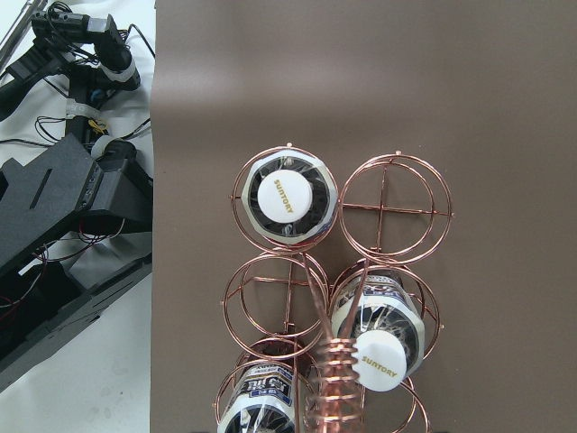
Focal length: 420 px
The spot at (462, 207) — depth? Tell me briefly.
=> 0.434 m or so.
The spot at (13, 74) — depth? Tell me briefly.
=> 0.491 m or so.
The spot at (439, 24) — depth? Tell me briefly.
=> 0.429 m or so.
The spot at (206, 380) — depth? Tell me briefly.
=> 0.466 m or so.
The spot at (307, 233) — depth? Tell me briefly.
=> 0.273 m or so.
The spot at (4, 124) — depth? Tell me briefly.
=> 0.589 m or so.
